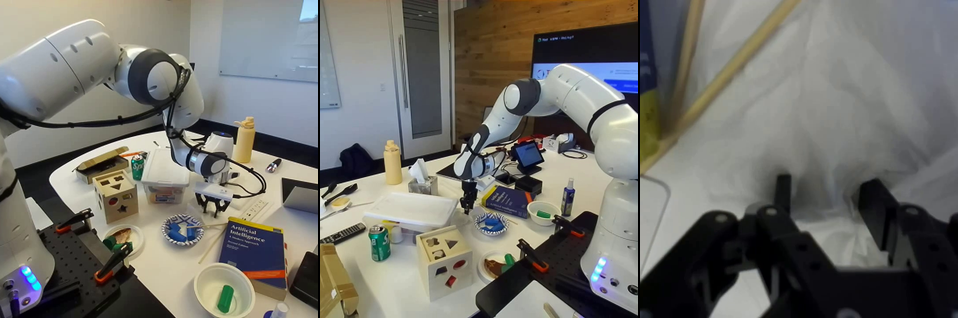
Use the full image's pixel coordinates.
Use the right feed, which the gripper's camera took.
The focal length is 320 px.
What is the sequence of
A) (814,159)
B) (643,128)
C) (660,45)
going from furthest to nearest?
(814,159), (660,45), (643,128)

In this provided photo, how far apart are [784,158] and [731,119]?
34 millimetres

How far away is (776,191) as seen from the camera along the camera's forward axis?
0.149 m

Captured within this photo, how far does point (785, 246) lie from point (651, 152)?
69 millimetres

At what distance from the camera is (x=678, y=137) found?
0.154 meters

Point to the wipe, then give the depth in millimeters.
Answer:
(816, 101), 162 millimeters

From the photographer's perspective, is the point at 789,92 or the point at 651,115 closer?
the point at 651,115

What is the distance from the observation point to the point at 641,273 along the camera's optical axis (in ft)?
0.582

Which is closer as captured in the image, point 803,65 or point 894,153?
point 803,65

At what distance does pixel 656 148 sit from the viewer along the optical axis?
13.1cm

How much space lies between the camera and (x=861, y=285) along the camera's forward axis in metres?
0.090

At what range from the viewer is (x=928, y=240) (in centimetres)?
10.5

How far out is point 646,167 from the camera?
15.8cm

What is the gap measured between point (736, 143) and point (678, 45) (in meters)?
0.054

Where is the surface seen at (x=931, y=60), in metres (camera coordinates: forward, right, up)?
(0.161, 0.062, 0.047)

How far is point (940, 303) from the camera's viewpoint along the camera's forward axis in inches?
3.02

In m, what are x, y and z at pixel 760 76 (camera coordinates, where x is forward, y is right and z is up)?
(0.154, -0.019, 0.040)
